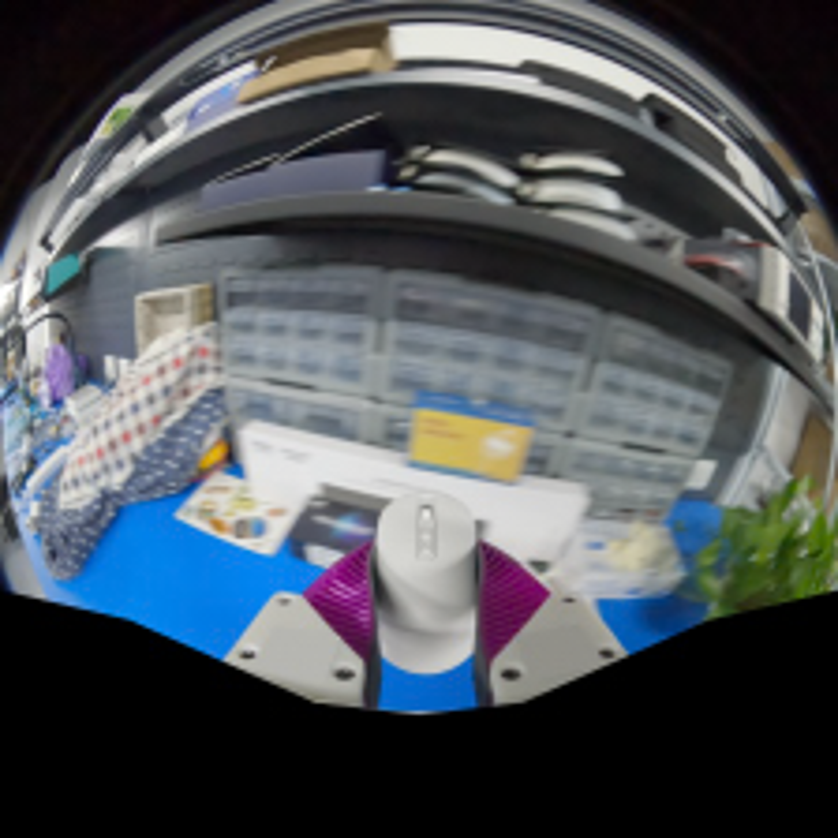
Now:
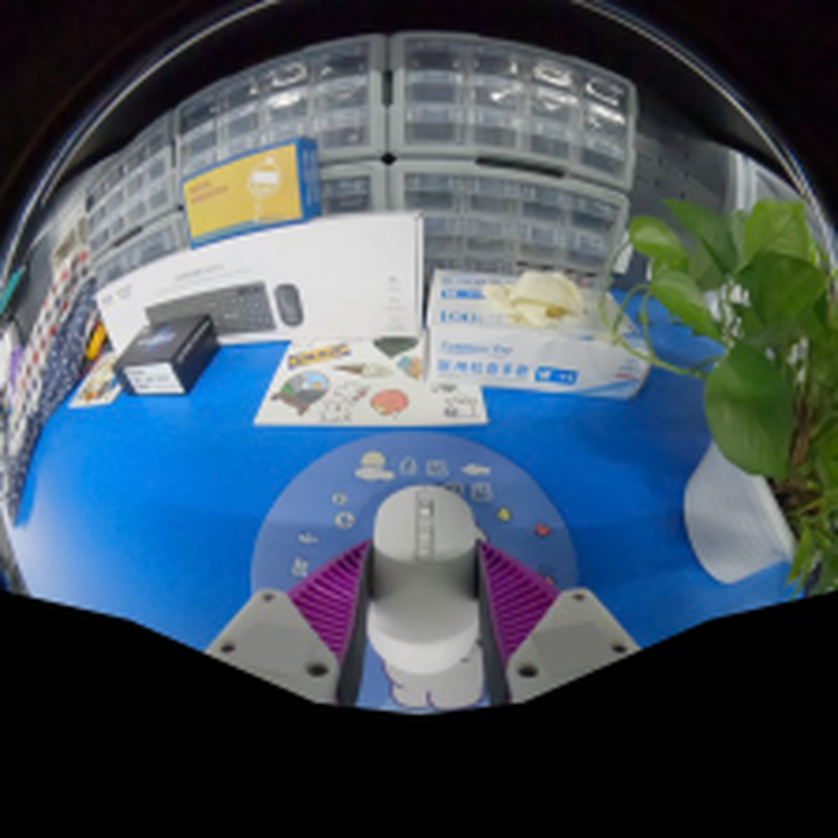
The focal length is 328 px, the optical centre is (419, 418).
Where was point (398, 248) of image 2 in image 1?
[566, 513]
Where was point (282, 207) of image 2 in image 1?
[502, 470]
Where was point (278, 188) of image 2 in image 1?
[506, 457]
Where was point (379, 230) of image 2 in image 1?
[560, 501]
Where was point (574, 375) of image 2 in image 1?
[642, 590]
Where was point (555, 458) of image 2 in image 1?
[627, 637]
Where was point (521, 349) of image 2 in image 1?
[621, 581]
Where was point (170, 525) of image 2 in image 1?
[406, 690]
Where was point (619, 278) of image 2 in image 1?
hidden
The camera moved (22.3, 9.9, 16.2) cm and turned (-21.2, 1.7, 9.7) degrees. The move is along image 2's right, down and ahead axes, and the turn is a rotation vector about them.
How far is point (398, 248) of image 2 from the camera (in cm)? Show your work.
In image 1: (566, 513)
Lens distortion: too large to triangulate
Estimated depth ~ 28.1 cm
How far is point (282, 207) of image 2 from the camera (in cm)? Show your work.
In image 1: (502, 470)
Lens distortion: too large to triangulate
Estimated depth ~ 24.3 cm
